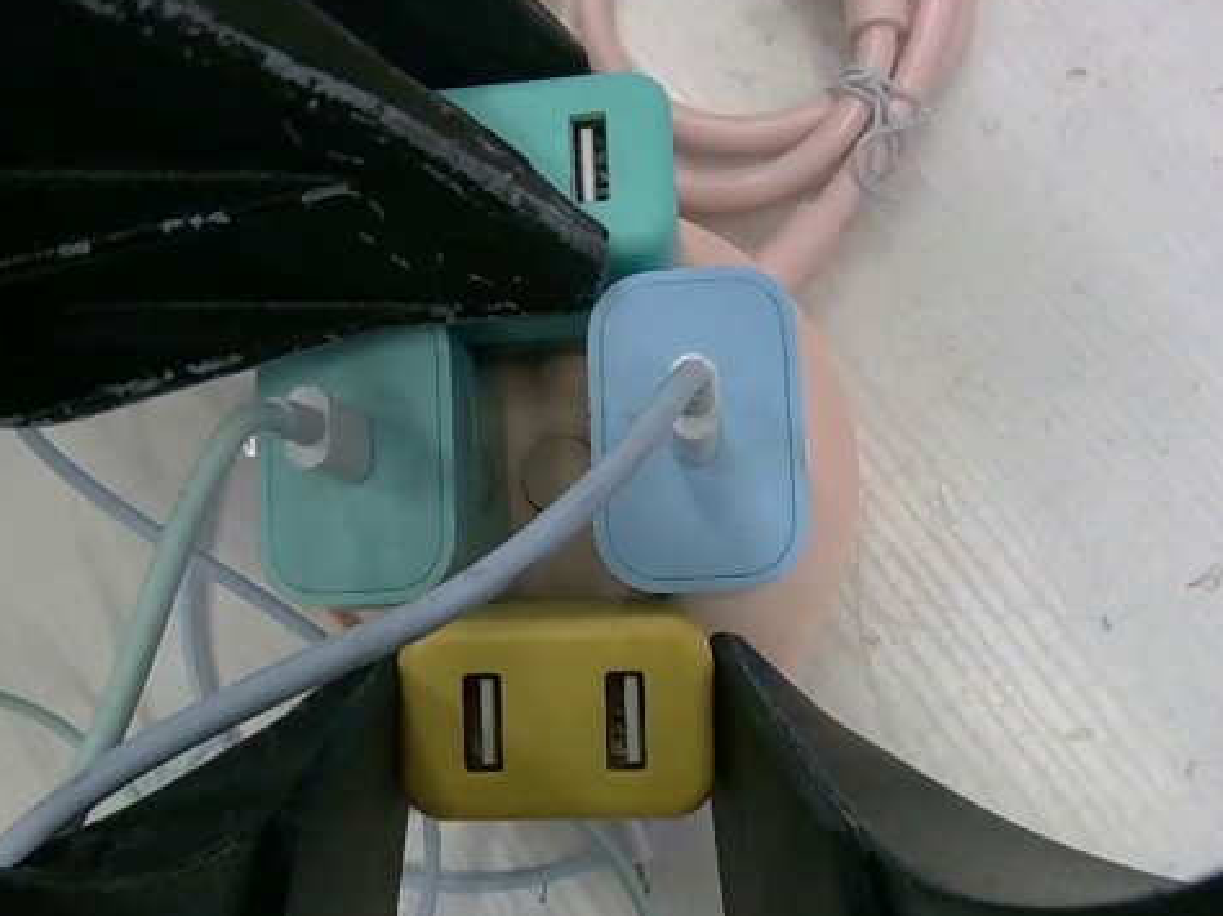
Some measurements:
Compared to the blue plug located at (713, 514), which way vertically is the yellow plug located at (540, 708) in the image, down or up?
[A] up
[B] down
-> B
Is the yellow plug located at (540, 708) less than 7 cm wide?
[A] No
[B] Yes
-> B
